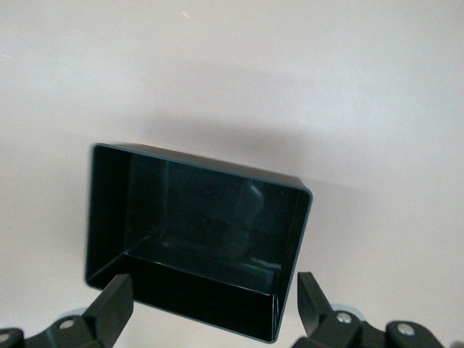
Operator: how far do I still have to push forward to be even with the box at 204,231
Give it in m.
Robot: 0.326
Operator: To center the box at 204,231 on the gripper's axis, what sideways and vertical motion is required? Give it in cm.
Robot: 3.9 left, 7.8 down
